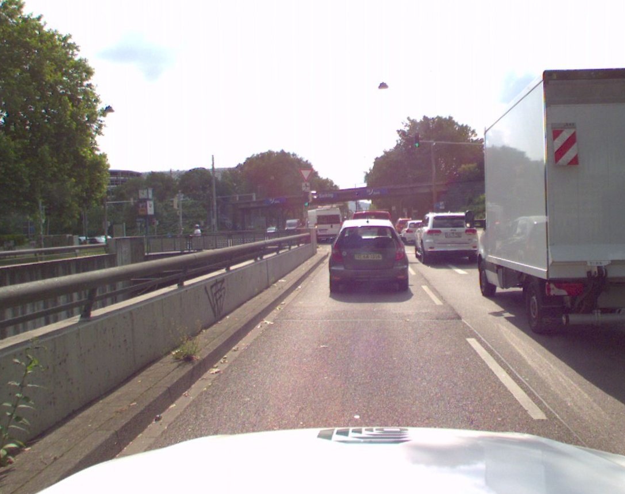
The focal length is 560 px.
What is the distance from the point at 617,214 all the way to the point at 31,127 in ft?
123

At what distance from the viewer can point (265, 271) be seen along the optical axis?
476 inches

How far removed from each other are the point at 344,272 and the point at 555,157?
21.6ft

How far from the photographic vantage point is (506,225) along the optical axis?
783 cm

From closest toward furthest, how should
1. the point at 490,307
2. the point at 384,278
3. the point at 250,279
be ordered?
1. the point at 490,307
2. the point at 250,279
3. the point at 384,278

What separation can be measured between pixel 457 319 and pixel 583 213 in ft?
9.30

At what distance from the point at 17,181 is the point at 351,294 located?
96.8 ft

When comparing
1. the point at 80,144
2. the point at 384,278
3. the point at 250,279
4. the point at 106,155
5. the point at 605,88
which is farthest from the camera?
the point at 106,155

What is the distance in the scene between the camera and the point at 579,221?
6.28m

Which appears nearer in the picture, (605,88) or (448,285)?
(605,88)

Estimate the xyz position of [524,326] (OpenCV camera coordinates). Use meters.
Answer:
(2.99, 1.11, 7.68)

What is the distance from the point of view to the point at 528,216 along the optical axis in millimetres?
6647

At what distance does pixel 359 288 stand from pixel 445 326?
4.96 meters

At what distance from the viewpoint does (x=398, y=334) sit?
7.53 metres

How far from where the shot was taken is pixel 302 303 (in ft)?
35.0

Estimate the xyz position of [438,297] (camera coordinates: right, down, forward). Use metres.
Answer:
(2.51, 0.97, 10.82)

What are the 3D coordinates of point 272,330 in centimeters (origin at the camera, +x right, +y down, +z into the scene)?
(-53, 116, 807)

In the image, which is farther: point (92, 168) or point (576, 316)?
point (92, 168)

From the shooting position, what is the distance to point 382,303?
406 inches

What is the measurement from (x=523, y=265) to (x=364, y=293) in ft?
16.9

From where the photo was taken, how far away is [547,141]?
633cm

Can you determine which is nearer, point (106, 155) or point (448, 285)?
point (448, 285)

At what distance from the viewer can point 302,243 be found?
2089 centimetres
